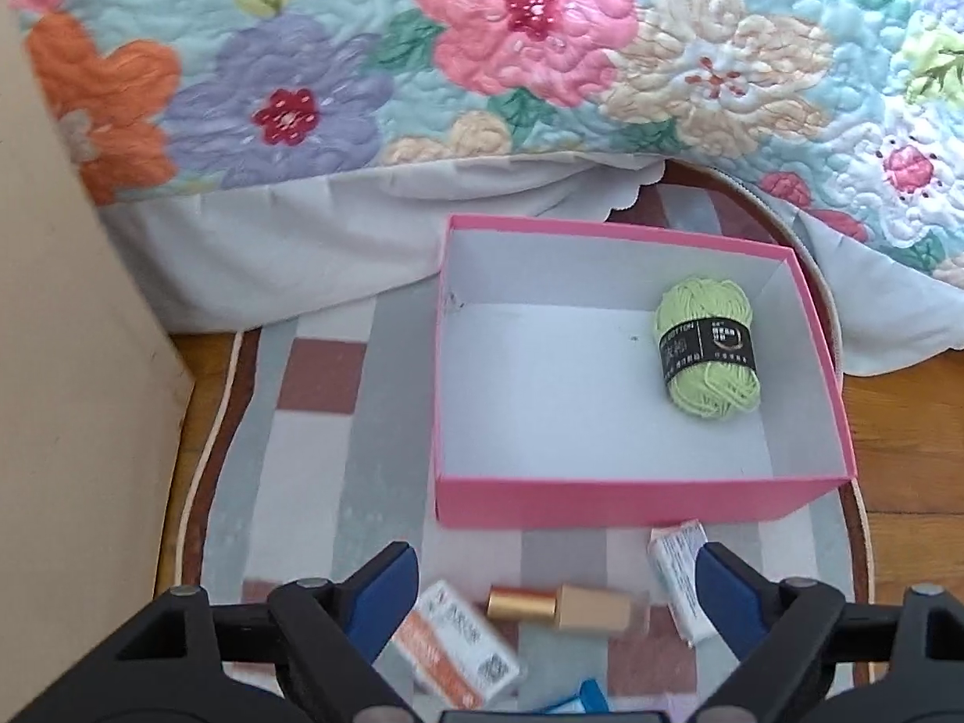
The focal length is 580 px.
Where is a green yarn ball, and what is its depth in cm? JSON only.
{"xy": [708, 359], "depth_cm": 42.4}
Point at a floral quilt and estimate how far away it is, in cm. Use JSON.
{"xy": [624, 52], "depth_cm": 32.8}
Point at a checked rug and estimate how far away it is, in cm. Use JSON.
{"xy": [312, 443], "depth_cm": 41.8}
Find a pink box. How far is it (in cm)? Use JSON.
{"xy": [624, 502], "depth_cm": 36.6}
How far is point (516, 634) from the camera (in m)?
0.382
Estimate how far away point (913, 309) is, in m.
0.447
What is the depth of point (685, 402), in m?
0.453
